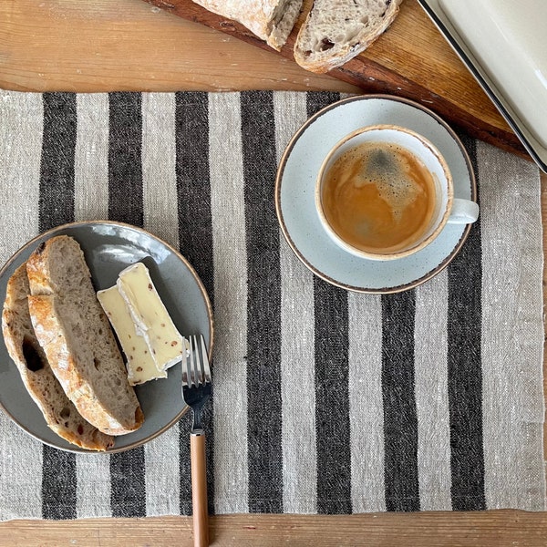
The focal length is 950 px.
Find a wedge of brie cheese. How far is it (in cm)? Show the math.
Pixel: (150, 316)
Opposite edges: (128, 267), (173, 364)
Size in pixels = sqrt((173 - 128)**2 + (364 - 267)**2) = 107 px
Real size ~ 8.3 cm
Distance from the camera = focal length * real size / size in pixels = 950 * 8.3 / 107 = 73.7 cm
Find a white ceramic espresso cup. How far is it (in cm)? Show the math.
Pixel: (430, 163)
Opposite edges: (328, 154), (474, 220)
Size in pixels = sqrt((474 - 328)**2 + (220 - 154)**2) = 160 px
Real size ~ 11.7 cm
Distance from the camera = focal length * real size / size in pixels = 950 * 11.7 / 160 = 69.5 cm
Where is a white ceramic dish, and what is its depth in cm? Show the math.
Pixel: (304, 202)
Opposite edges: (363, 97), (365, 292)
Size in pixels = sqrt((365 - 363)**2 + (292 - 97)**2) = 195 px
Real size ~ 15.0 cm
Distance from the camera = focal length * real size / size in pixels = 950 * 15.0 / 195 = 73.1 cm
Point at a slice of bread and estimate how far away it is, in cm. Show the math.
Pixel: (79, 337)
Opposite edges: (41, 244), (118, 434)
Size in pixels = sqrt((118 - 41)**2 + (434 - 244)**2) = 205 px
Real size ~ 15.4 cm
Distance from the camera = focal length * real size / size in pixels = 950 * 15.4 / 205 = 71.4 cm
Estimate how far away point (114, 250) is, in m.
0.74
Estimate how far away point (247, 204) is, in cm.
76.4
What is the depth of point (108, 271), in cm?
74.5
